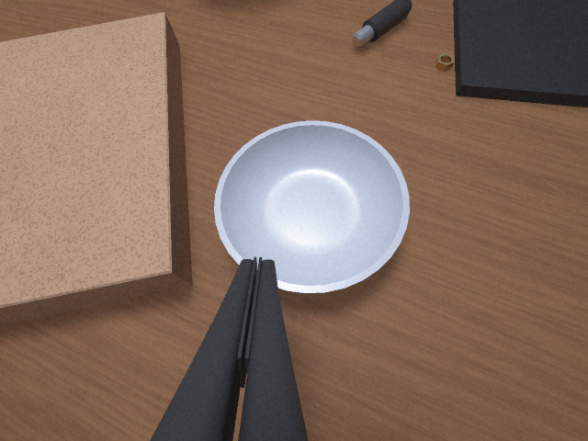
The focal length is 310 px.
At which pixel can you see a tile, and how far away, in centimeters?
(522, 50), 19.2 centimeters

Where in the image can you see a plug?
(382, 22)

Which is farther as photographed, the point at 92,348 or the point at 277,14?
the point at 277,14

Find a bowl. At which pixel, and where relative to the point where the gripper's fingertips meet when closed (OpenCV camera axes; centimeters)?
(312, 205), offset (2.2, -2.6, 5.5)

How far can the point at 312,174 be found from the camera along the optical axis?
0.17 meters

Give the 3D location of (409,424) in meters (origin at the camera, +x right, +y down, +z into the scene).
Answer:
(0.046, 0.081, 0.122)

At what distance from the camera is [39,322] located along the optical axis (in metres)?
0.15

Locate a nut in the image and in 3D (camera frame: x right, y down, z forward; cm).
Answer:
(444,62), at (9.6, -10.1, 19.6)

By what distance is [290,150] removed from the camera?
168 mm

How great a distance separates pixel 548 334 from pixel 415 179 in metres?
0.09

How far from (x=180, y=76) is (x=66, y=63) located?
2.56 inches

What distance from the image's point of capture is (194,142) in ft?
0.62

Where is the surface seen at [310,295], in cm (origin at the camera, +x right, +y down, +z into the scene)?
(0.8, 3.5, 14.5)

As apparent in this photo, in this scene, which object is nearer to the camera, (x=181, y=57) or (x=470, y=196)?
(x=470, y=196)

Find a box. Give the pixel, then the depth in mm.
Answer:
(92, 168), 152 mm

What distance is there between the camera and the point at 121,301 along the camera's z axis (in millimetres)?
149

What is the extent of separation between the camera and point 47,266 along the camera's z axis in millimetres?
132

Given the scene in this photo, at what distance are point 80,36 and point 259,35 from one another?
117mm

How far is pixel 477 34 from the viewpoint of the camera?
0.20 metres

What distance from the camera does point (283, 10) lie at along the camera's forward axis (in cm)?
23.7

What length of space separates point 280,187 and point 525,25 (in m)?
0.20

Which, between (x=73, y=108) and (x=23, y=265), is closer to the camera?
(x=23, y=265)
